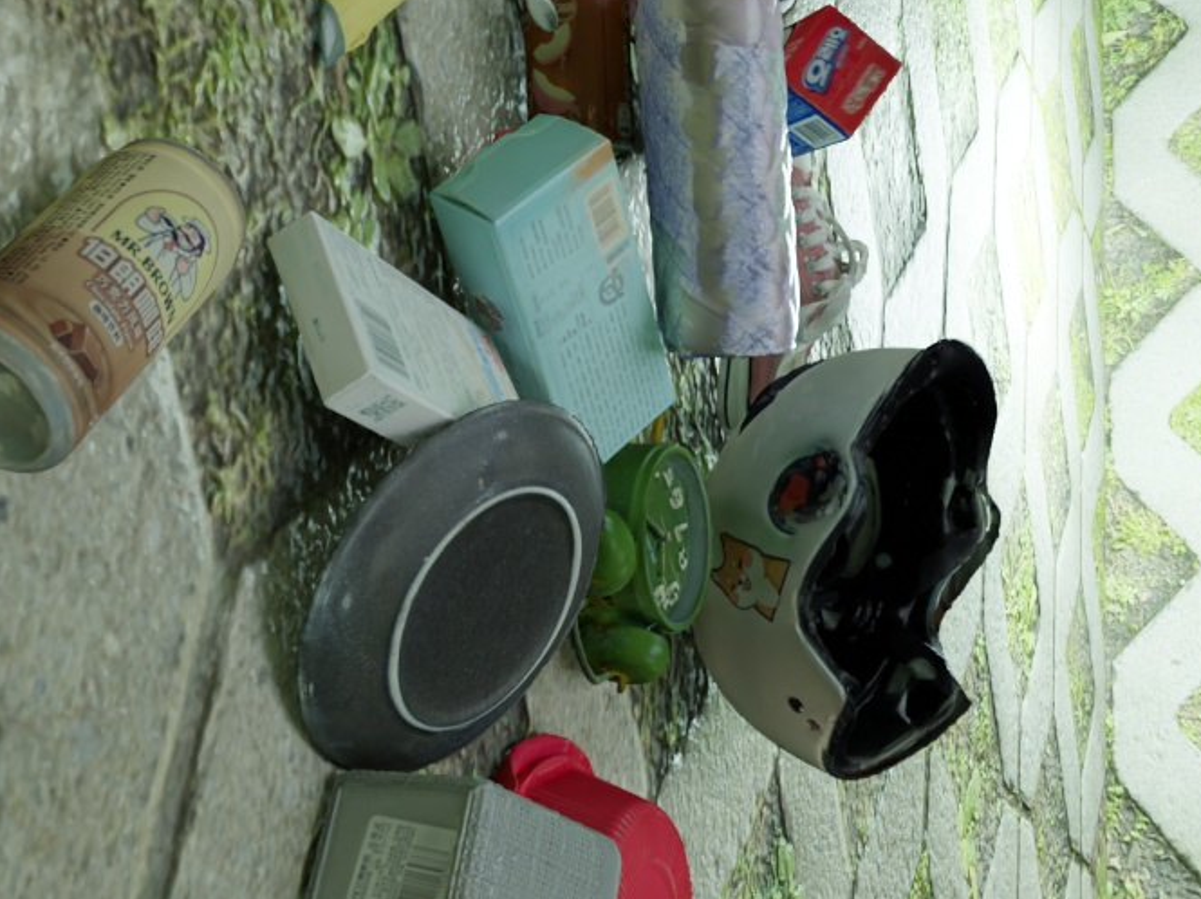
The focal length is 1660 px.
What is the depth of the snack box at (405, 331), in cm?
70.8
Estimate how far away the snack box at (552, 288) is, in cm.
80.6
